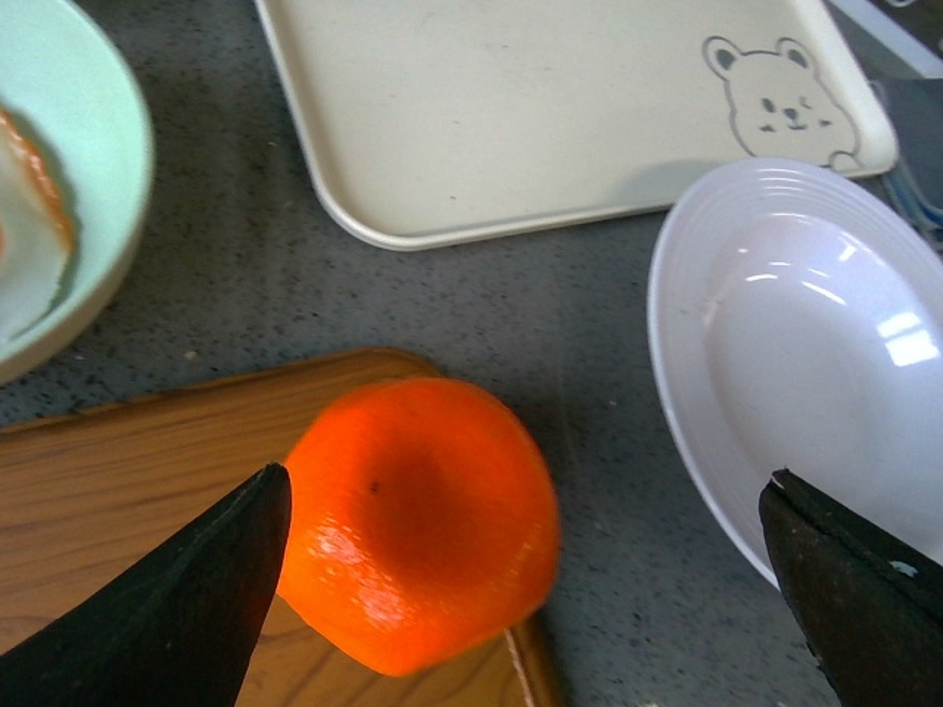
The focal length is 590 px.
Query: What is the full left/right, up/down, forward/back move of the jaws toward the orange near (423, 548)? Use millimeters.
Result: Left by 19 millimetres, down by 31 millimetres, forward by 15 millimetres
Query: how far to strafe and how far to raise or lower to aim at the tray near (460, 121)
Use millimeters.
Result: Left by 13 millimetres, up by 30 millimetres
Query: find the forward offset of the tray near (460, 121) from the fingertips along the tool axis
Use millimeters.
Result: Around 214 millimetres
